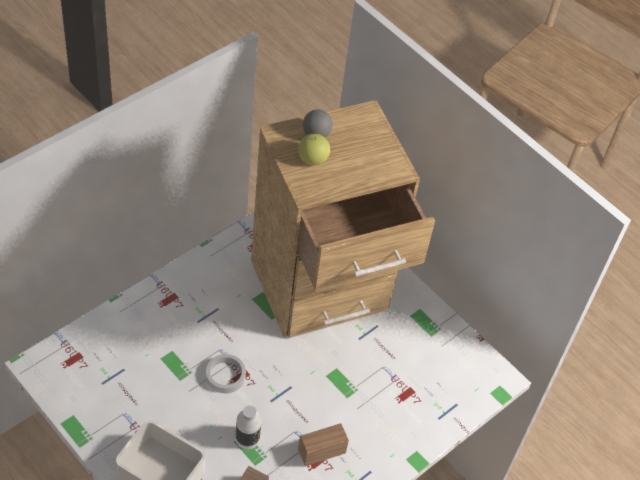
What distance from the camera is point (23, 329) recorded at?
324.7 centimetres

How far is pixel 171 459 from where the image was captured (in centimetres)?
266.7

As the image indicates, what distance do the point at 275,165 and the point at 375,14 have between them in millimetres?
474

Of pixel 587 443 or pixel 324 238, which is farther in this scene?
pixel 587 443

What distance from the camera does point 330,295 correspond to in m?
2.797

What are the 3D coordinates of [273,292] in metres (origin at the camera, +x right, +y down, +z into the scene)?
(-0.113, 0.128, 2.879)

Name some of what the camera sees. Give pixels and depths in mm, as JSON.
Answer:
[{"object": "bottle", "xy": [248, 428], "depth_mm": 2630}, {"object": "bin", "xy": [159, 456], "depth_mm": 2669}]

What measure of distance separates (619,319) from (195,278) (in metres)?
1.684

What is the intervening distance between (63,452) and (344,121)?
4.909ft

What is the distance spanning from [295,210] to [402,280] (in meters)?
0.598

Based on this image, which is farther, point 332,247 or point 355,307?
point 355,307

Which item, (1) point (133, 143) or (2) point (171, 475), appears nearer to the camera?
(2) point (171, 475)

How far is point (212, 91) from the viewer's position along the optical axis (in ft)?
10.200

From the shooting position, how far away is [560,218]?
260.8 cm

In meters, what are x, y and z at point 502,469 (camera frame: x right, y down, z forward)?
(0.522, 0.656, 3.380)

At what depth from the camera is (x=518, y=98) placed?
12.937 ft

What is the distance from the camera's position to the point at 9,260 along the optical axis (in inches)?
117.80

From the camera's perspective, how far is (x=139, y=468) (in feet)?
8.684
